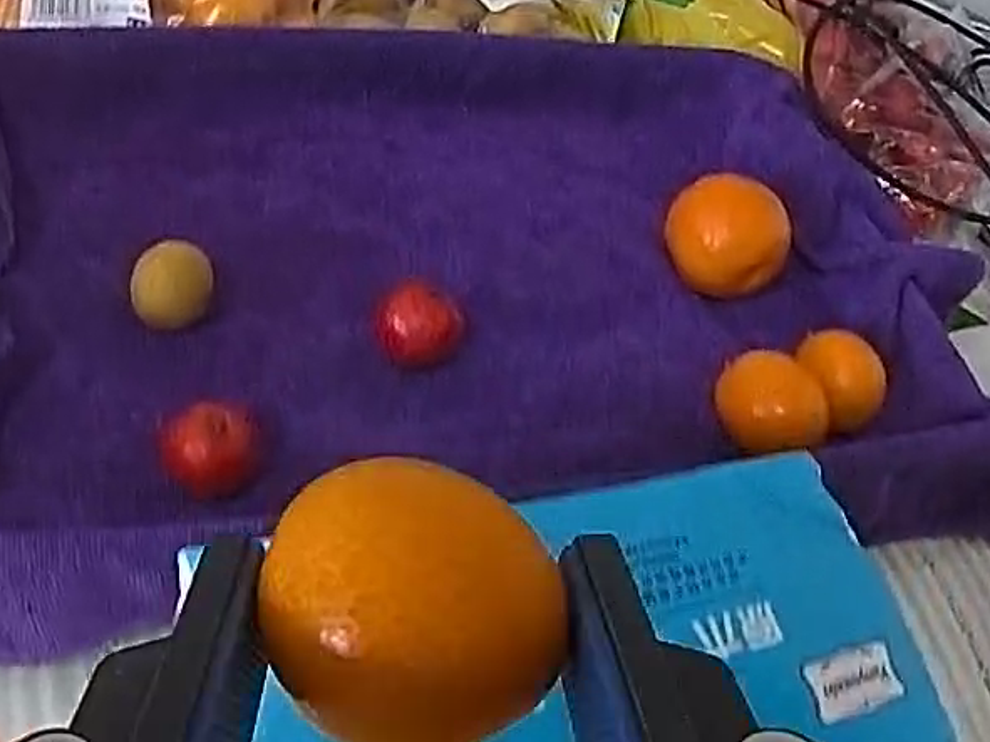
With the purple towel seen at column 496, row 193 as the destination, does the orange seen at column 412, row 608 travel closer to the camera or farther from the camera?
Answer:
farther
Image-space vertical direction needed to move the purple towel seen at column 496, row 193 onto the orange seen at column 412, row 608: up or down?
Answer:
down
